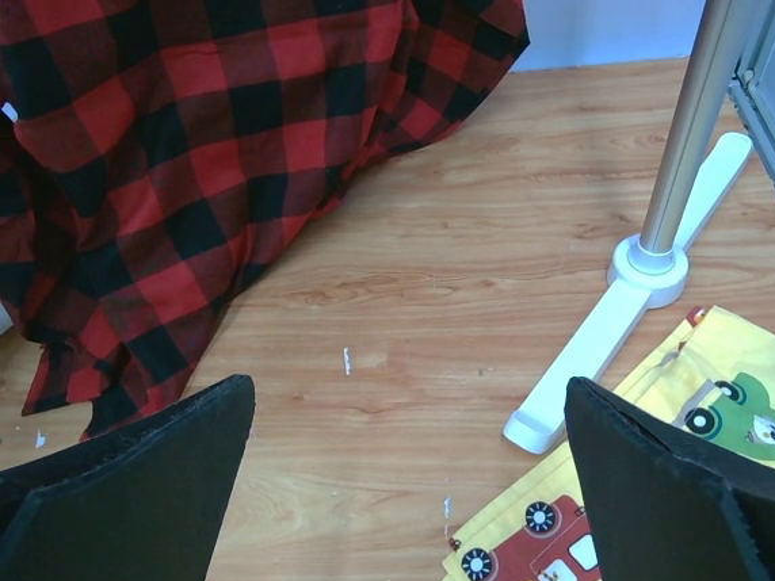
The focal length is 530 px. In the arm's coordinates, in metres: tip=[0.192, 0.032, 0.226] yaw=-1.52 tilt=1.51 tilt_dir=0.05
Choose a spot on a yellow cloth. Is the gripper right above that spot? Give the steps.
Yellow cloth: pixel (724, 379)
Going straight down, the gripper lands at: (463, 564)
Error right in the picture ≈ 0.185 m
Error up in the picture ≈ 0.110 m
Picture right, in the arm's axes = (cos(yaw), sin(yaw)) = (cos(-1.52), sin(-1.52)) = (0.051, -0.999)
Picture up, in the arm's axes = (-sin(yaw), cos(yaw)) = (0.999, 0.051)
Move = error right * picture right + error up * picture up = 0.185 * (0.051, -0.999) + 0.110 * (0.999, 0.051) = (0.119, -0.179) m
New position = tip + move = (0.192, 0.032) + (0.119, -0.179) = (0.311, -0.147) m
Distance to move = sqrt(0.119^2 + (-0.179)^2) = 0.215 m
Lined up (within 0.02 m)? 0.215 >= 0.02, so no
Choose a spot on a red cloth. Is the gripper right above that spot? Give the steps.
Red cloth: pixel (184, 129)
Going straight down, the gripper lands at: (463, 564)
Error right in the picture ≈ -0.189 m
Error up in the picture ≈ 0.281 m
Picture right, in the arm's axes = (cos(yaw), sin(yaw)) = (cos(-1.52), sin(-1.52)) = (0.051, -0.999)
Picture up, in the arm's axes = (-sin(yaw), cos(yaw)) = (0.999, 0.051)
Move = error right * picture right + error up * picture up = -0.189 * (0.051, -0.999) + 0.281 * (0.999, 0.051) = (0.271, 0.203) m
New position = tip + move = (0.192, 0.032) + (0.271, 0.203) = (0.463, 0.235) m
Distance to move = sqrt(0.271^2 + 0.203^2) = 0.339 m
Lined up (within 0.02 m)? 0.339 >= 0.02, so no
